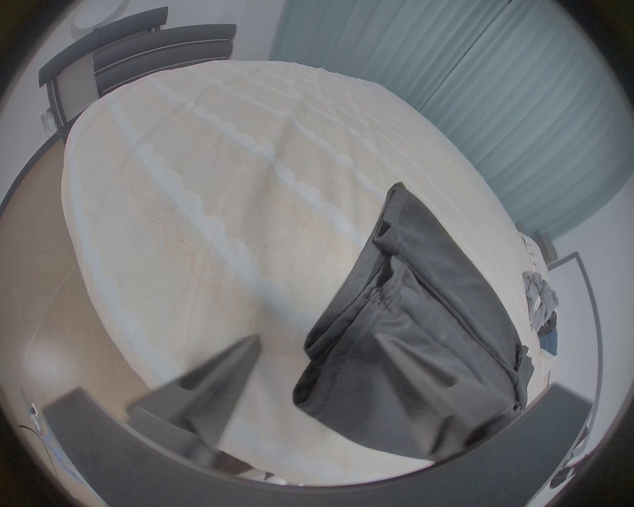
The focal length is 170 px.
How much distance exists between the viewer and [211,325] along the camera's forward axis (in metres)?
0.079

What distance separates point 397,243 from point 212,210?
15.5 centimetres

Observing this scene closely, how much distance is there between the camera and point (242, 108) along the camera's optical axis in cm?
16.1

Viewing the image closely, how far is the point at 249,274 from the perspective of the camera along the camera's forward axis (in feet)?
0.317

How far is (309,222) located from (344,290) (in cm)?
5.6

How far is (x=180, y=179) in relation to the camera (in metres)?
0.102

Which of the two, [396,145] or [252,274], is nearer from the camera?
[252,274]

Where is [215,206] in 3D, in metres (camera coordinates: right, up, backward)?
(-0.069, 0.032, -0.104)

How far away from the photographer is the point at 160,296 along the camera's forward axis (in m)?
0.073

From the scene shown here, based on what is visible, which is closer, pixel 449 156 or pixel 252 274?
pixel 252 274

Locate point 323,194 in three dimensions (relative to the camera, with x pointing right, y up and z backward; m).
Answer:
(0.006, 0.052, -0.144)

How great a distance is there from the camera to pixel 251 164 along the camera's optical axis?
0.128 metres

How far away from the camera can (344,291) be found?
115 mm

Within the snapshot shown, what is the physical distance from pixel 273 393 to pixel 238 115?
25.8cm

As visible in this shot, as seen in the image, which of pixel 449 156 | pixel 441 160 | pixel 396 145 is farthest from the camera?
pixel 449 156

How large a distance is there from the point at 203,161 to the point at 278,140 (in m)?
0.077

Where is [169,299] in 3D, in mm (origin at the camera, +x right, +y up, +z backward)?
(-81, -25, -75)

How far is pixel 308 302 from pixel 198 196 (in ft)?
0.345

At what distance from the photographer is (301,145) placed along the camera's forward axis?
0.163 m

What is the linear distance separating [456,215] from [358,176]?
0.713ft

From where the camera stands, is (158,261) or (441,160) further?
(441,160)

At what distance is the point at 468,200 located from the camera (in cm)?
32.6

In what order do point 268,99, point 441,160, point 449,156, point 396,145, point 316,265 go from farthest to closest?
point 449,156 → point 441,160 → point 396,145 → point 268,99 → point 316,265
